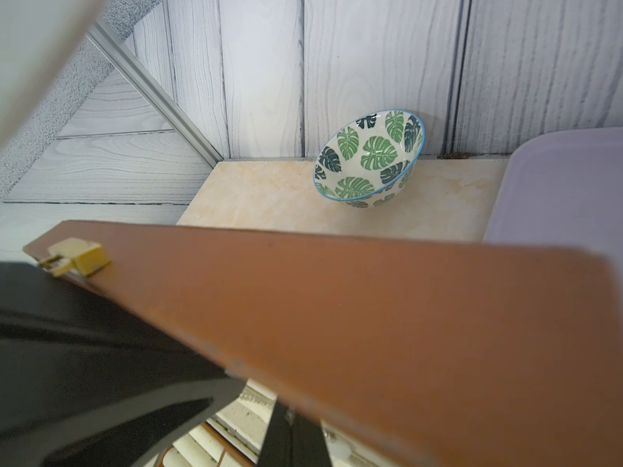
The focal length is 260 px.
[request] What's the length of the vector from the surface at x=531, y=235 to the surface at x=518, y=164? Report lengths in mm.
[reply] 75
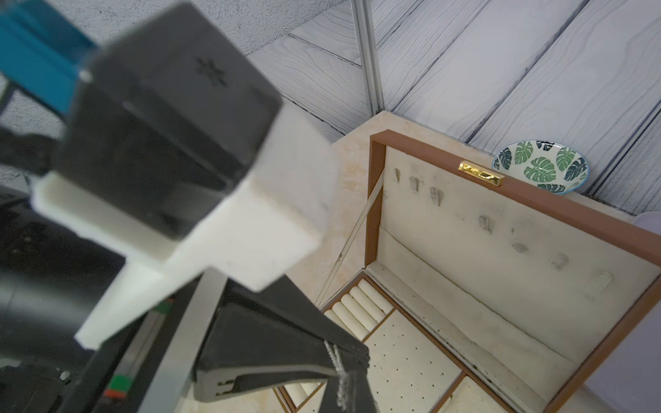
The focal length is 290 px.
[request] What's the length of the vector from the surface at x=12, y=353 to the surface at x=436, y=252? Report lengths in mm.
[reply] 300
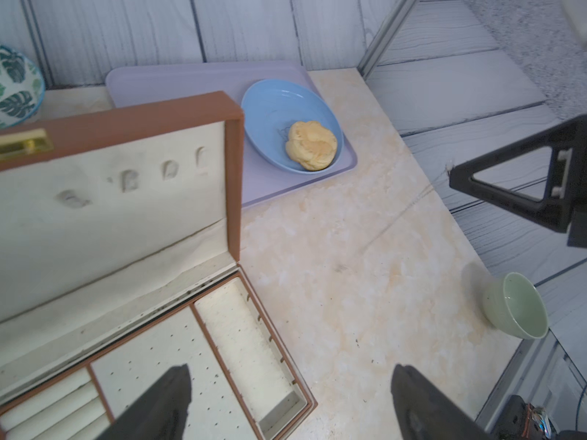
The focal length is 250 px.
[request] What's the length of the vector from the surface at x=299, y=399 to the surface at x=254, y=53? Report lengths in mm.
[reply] 550
